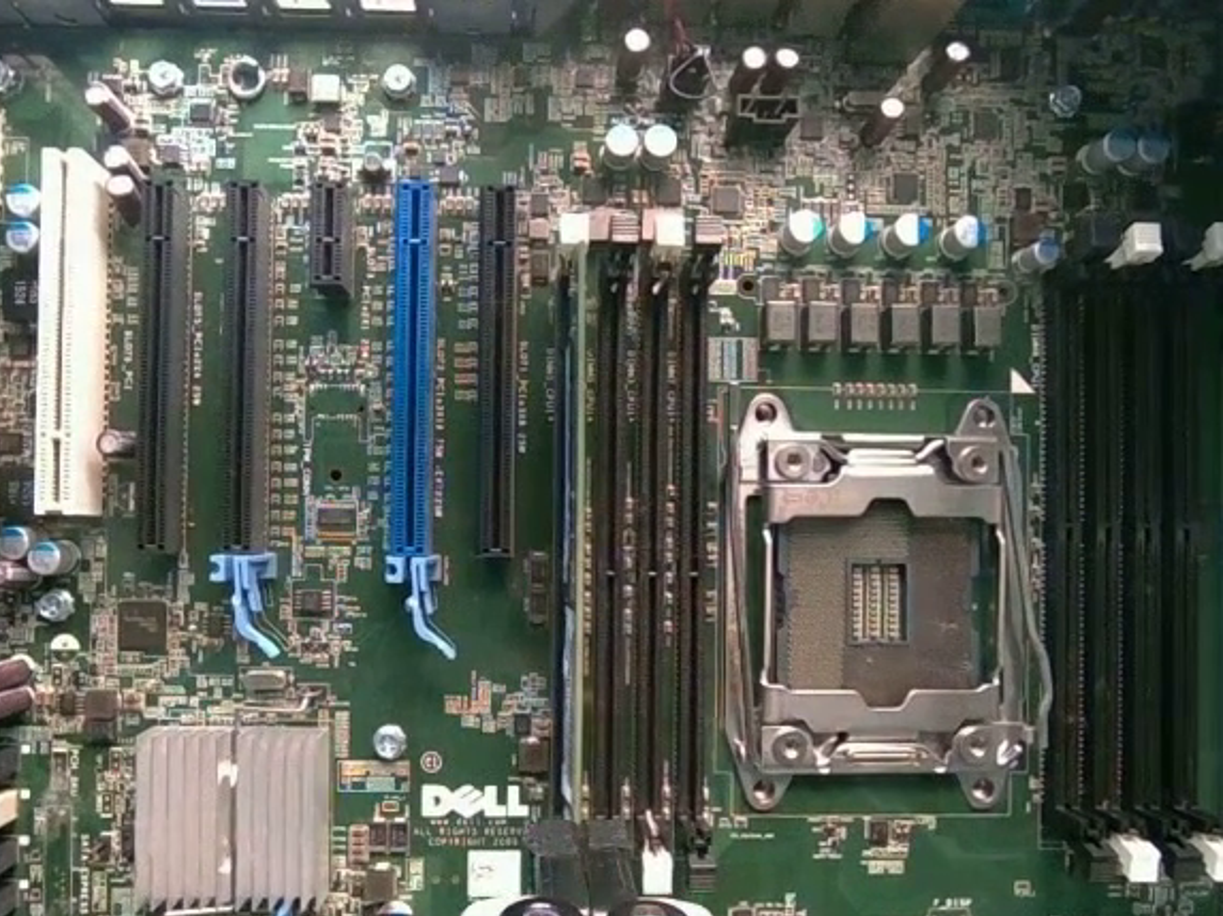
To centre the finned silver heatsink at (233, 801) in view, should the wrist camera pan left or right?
left
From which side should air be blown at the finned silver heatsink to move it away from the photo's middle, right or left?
right
